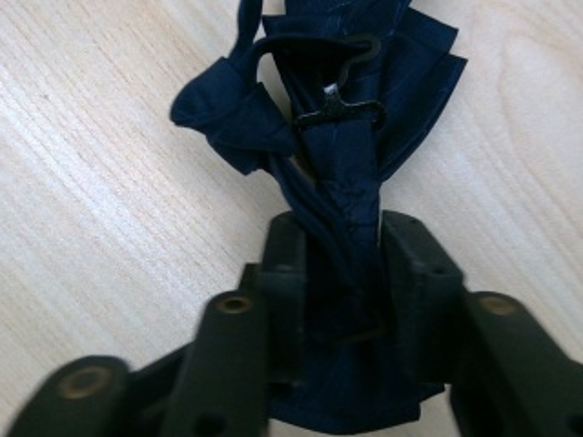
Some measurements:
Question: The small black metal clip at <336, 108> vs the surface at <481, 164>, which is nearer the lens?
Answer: The small black metal clip at <336, 108>

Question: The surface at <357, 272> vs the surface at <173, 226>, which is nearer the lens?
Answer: The surface at <357, 272>

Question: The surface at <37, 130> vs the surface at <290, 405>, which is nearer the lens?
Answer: The surface at <290, 405>

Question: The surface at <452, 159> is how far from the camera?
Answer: 4.4 inches

